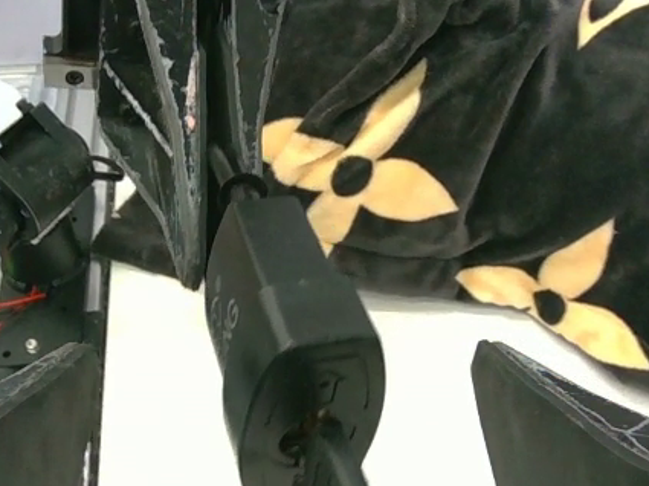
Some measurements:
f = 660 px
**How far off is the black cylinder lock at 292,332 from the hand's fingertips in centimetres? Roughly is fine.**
3 cm

